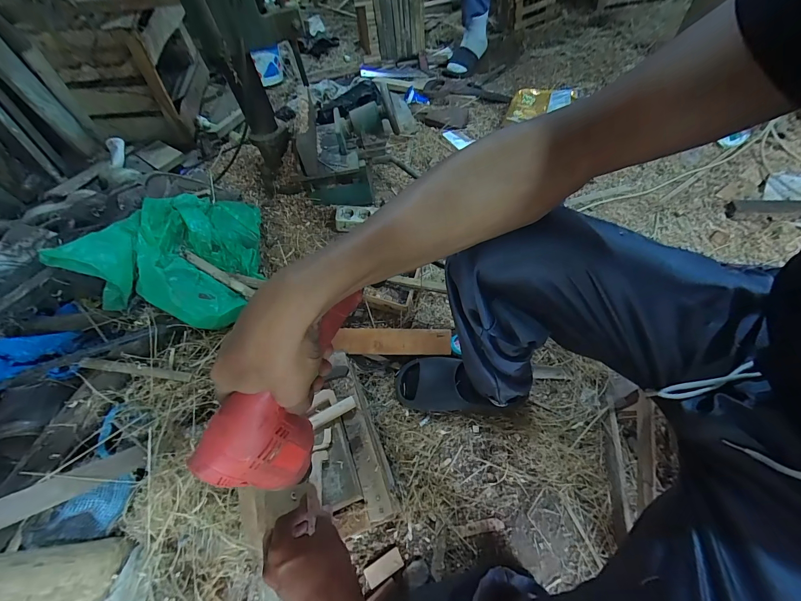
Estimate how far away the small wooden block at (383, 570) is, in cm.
54.9
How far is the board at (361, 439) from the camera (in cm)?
50.8
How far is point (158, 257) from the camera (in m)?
0.698
